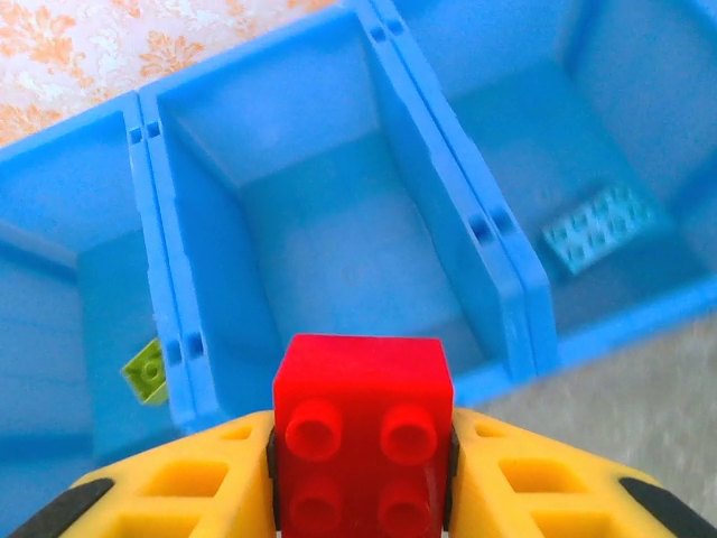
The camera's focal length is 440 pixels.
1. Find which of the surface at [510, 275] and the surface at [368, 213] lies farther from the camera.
The surface at [368, 213]
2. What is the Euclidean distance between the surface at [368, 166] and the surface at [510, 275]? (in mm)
189 millimeters
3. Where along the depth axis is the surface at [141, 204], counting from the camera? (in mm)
237 millimeters
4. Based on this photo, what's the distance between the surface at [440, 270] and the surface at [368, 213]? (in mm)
72 millimeters
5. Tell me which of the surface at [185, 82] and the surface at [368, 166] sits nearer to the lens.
The surface at [185, 82]
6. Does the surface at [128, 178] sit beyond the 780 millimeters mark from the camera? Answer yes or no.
No
